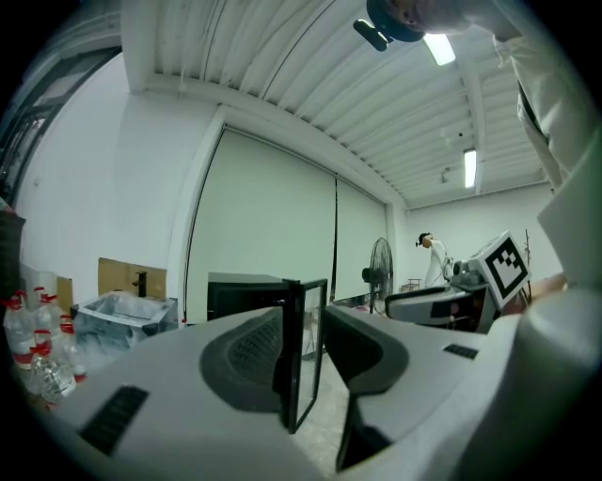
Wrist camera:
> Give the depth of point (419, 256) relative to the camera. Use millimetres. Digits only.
3097
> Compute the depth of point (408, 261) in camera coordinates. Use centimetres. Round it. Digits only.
330
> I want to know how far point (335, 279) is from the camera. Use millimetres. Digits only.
1915
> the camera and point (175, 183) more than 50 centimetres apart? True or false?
true
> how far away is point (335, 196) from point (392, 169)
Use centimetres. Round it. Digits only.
141
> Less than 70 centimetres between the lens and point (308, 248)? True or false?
false
